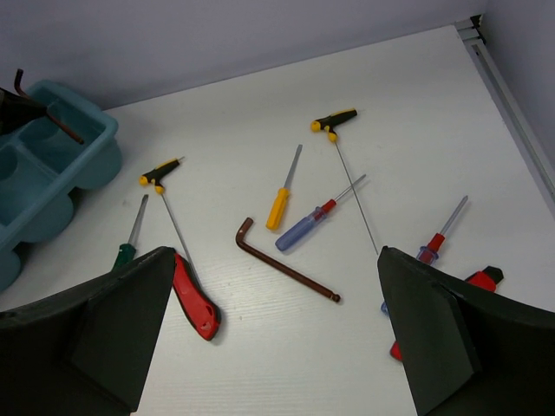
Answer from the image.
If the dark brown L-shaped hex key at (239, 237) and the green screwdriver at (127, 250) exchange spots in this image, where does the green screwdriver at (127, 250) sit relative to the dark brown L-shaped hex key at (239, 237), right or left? right
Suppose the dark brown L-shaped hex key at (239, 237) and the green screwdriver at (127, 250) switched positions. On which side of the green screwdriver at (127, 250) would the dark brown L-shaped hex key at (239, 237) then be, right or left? left
